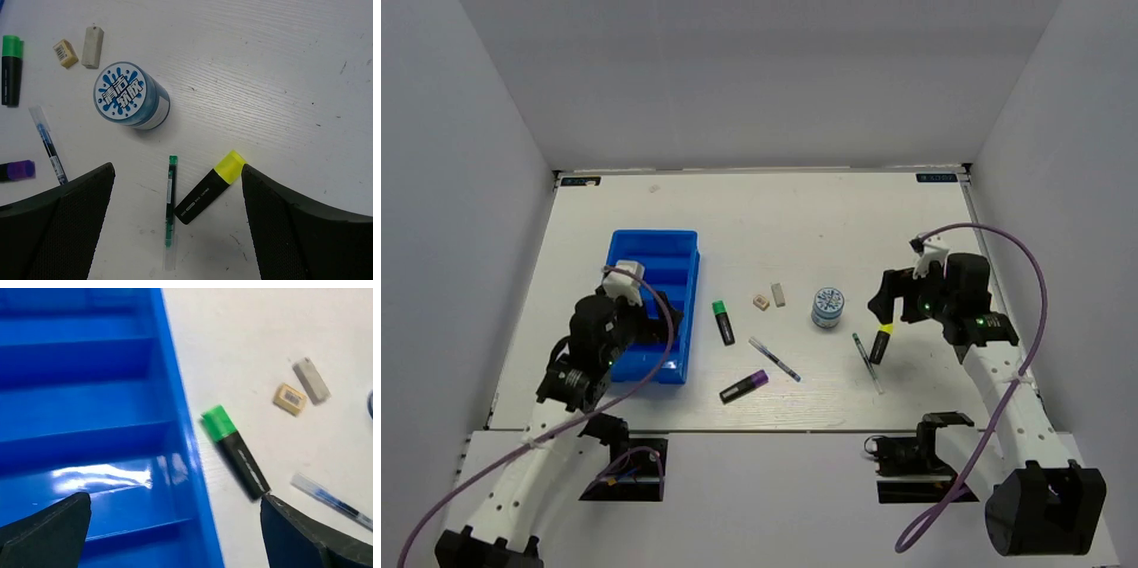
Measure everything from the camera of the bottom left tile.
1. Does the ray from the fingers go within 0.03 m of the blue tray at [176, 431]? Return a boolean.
False
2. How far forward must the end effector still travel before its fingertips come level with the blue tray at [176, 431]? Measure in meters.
The blue tray at [176, 431] lies ahead of the gripper tips, along the gripper axis, by 0.095 m.
